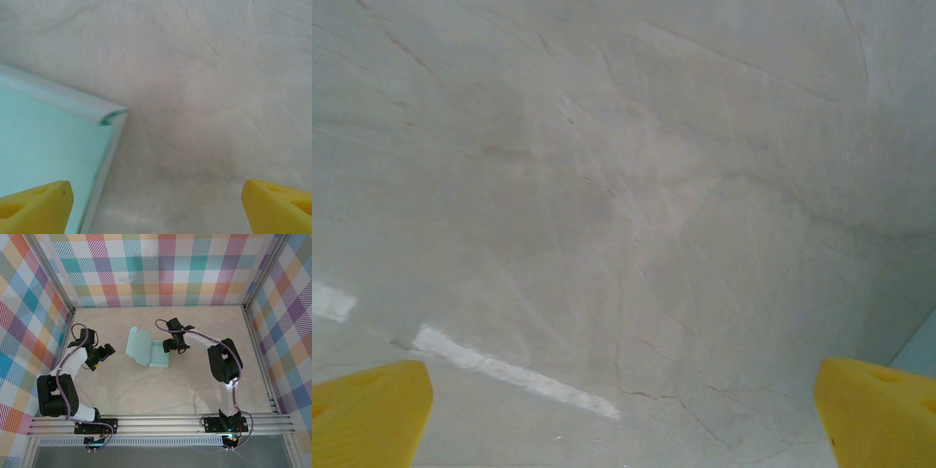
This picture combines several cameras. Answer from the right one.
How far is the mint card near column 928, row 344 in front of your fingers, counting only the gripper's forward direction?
12.4 cm forward.
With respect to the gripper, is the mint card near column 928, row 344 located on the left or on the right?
Confirmed: right.
